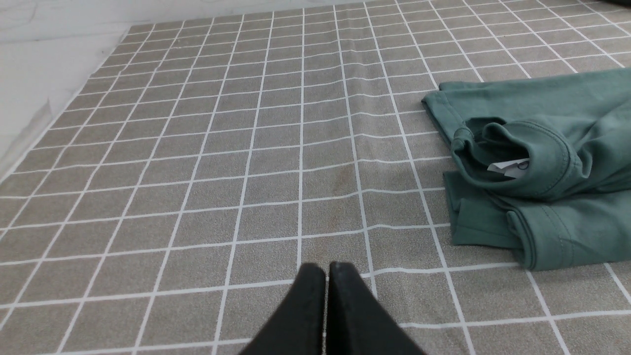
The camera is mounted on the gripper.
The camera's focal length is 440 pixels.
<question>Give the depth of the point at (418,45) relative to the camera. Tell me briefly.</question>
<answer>The point at (418,45) has a depth from the camera of 54.9cm.</answer>
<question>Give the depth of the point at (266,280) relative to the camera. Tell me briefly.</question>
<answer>The point at (266,280) has a depth from the camera of 29.2cm.</answer>
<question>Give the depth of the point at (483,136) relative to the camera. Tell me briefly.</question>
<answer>The point at (483,136) has a depth from the camera of 31.2cm.</answer>
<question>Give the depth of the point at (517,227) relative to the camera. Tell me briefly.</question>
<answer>The point at (517,227) has a depth from the camera of 26.5cm.</answer>
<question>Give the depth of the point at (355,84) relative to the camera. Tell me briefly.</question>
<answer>The point at (355,84) has a depth from the camera of 48.5cm.</answer>
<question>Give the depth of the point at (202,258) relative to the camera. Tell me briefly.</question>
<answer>The point at (202,258) has a depth from the camera of 31.3cm.</answer>
